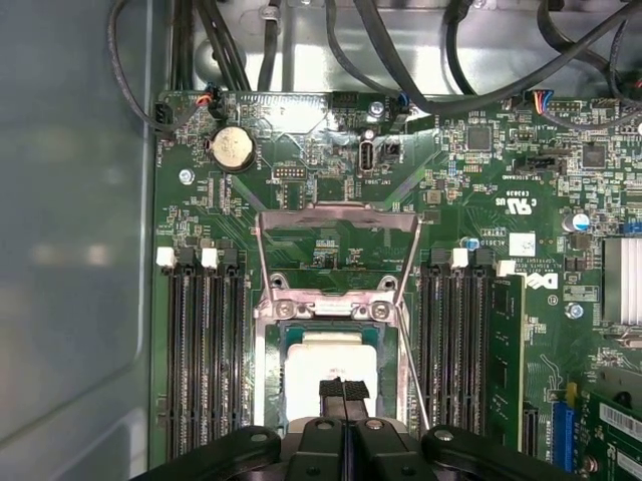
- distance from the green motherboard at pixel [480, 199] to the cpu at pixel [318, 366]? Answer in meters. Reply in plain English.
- My estimate is 0.115m.
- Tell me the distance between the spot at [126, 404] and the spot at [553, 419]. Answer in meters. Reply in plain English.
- Roughly 0.208m in a straight line.
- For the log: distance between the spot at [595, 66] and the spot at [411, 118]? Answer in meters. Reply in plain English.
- It comes to 0.097m.
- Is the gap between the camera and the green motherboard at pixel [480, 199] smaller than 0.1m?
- nope
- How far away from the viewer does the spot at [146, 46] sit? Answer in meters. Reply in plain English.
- Roughly 0.194m.
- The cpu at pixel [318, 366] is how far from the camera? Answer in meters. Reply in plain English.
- It's 0.188m away.
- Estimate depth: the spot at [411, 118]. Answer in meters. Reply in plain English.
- It's roughly 0.201m from the lens.
